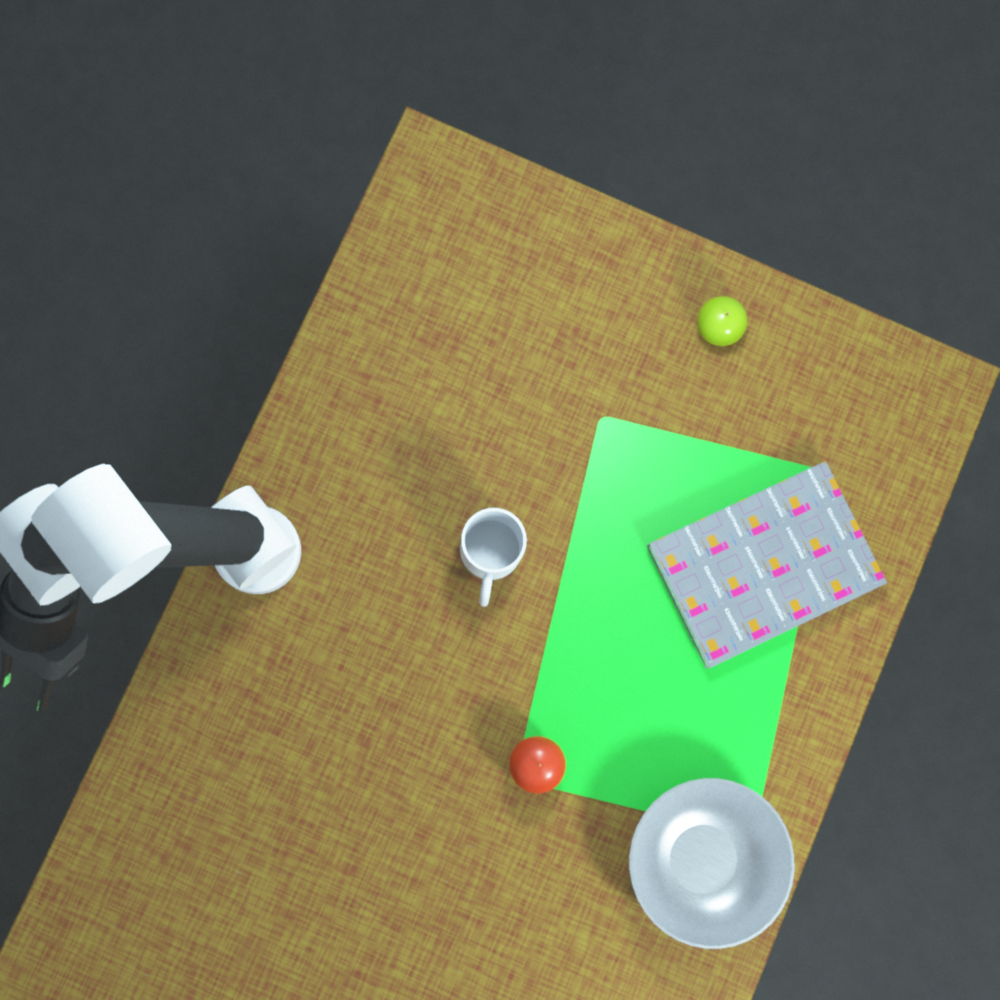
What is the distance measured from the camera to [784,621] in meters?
1.816

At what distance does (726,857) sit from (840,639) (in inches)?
11.58

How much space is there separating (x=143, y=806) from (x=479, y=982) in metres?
0.438

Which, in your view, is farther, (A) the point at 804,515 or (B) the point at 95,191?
(B) the point at 95,191

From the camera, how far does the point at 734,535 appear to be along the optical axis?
1.829m

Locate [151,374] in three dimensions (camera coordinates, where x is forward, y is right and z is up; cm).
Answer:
(278.0, -63.3, 22.8)

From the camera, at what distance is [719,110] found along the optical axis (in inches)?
114.72

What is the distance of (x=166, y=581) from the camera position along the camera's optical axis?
2724mm

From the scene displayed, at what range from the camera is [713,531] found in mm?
1829

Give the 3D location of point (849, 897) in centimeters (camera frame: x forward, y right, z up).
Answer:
(270.0, 61.7, -70.1)

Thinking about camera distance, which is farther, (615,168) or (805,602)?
(615,168)

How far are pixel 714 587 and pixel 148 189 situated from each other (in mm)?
1520

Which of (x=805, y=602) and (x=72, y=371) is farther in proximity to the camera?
(x=72, y=371)

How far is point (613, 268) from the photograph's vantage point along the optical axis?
1.900 metres

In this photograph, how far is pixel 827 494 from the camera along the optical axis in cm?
184.3

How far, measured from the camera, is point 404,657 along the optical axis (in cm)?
181.3

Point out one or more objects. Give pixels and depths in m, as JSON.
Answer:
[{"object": "book", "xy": [766, 564], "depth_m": 1.826}]

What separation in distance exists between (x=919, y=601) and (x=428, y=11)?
1439 mm
